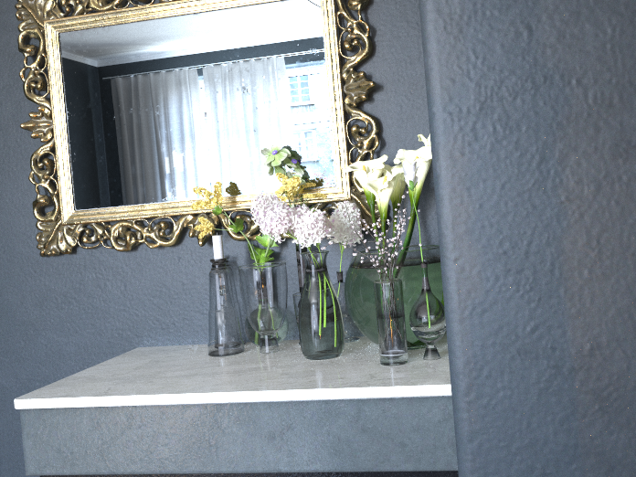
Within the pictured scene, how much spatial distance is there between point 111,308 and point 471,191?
1585 mm

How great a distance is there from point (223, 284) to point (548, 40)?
1264 mm

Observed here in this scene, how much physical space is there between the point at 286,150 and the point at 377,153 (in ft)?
0.81

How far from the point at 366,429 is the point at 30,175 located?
1.34m

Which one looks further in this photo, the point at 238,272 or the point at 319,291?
the point at 238,272

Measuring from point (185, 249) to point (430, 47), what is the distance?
4.62 ft

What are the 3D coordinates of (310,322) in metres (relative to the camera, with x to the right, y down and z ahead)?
(-0.02, 0.20, 1.91)

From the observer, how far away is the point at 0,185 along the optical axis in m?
2.46

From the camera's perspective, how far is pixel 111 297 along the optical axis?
239cm

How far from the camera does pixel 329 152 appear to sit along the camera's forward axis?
86.3 inches

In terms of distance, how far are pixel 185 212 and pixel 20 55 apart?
2.34 ft

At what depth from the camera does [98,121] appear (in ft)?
7.70

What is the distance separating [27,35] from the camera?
2378 mm

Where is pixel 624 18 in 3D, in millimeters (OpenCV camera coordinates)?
(381, -273, 996)

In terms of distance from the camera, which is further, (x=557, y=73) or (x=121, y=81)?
(x=121, y=81)

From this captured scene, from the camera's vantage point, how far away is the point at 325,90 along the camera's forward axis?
86.1 inches

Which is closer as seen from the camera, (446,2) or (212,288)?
(446,2)

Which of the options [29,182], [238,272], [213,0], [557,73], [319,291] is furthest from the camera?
[29,182]

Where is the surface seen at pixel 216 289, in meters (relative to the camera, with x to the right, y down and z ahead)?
(-0.26, 0.13, 2.10)

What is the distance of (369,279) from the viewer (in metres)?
1.90

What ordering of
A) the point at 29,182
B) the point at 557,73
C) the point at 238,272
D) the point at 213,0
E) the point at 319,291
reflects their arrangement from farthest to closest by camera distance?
the point at 29,182, the point at 213,0, the point at 238,272, the point at 319,291, the point at 557,73

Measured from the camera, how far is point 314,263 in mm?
1929

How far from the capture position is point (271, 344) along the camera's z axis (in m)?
2.08
